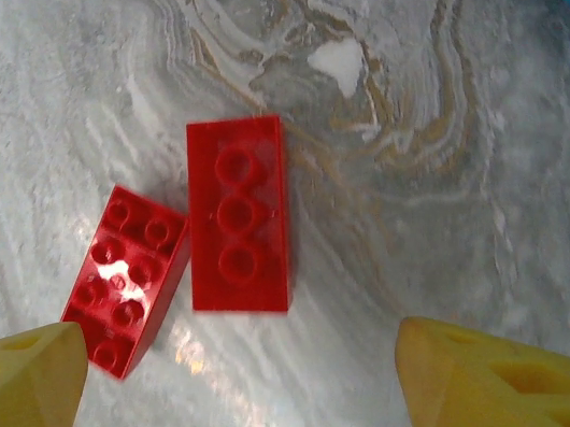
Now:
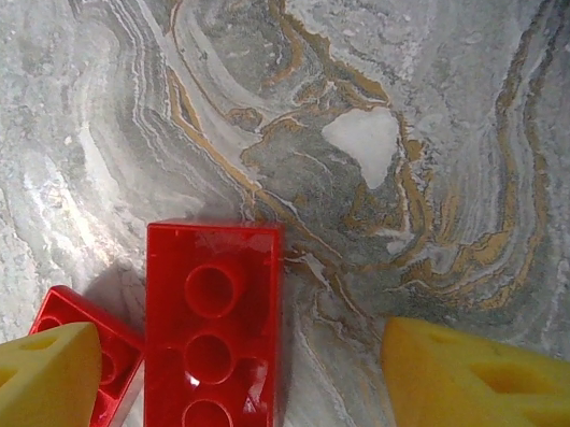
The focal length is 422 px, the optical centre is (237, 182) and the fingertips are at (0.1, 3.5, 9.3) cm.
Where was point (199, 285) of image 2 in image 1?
[225, 164]
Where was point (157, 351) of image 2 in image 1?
[198, 215]
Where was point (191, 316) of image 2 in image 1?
[222, 188]
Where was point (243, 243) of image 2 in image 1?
[255, 130]
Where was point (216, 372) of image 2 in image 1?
[242, 226]
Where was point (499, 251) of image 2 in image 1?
[444, 130]
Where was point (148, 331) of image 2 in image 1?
[191, 203]
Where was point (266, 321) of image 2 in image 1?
[275, 186]
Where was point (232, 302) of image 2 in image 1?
[251, 173]
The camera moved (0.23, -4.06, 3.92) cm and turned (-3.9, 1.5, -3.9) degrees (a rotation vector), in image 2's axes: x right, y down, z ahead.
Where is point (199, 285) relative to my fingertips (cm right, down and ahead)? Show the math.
Match in image 1: (225, 164)
Lens distortion: small
With the camera's turn undone = (225, 164) rotated by (3.9, -1.5, 3.9) degrees = (216, 134)
Shift in y = 134 - 285 = -151 px
Pixels from centre = 134 - 182 = -48 px
Depth = (focal length * move down - pixels from centre * move ahead) / shift = (422 * (-4.06) - (-48) * 3.92) / (-151) = (-1713.32 - (-188.16)) / (-151) = -1525.16 / (-151) = 10.1 cm
Right of the camera = (x - centre x) * depth / focal length = (199 - 237) * 10.1 / 422 = -0.9 cm
Down from the camera = (y - centre y) * depth / focal length = (285 - 182) * 10.1 / 422 = 2.5 cm
Offset = (right, down, depth) - fingertips = (-0.9, 2.5, 10.1) - (0.1, 3.5, 9.3) = (-1.0, -1.0, 0.8) cm
Would the fingertips close on that exact spot? maybe
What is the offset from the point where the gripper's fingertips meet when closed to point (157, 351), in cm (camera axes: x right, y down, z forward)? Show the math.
Match in image 1: (198, 215)
Lens distortion: small
With the camera's turn undone = (198, 215) rotated by (3.9, -1.5, 3.9) degrees = (186, 183)
Shift in y = 183 - 351 = -168 px
Pixels from centre = 183 - 182 = 1 px
Depth = (focal length * move down - pixels from centre * move ahead) / shift = (422 * (-4.06) - 1 * 3.92) / (-168) = (-1713.32 - 3.92) / (-168) = -1717.24 / (-168) = 10.2 cm
Right of the camera = (x - centre x) * depth / focal length = (157 - 237) * 10.2 / 422 = -1.9 cm
Down from the camera = (y - centre y) * depth / focal length = (351 - 182) * 10.2 / 422 = 4.1 cm
Offset = (right, down, depth) - fingertips = (-1.9, 4.1, 10.2) - (0.1, 3.5, 9.3) = (-2.0, 0.6, 0.9) cm
Would the fingertips close on that exact spot? maybe
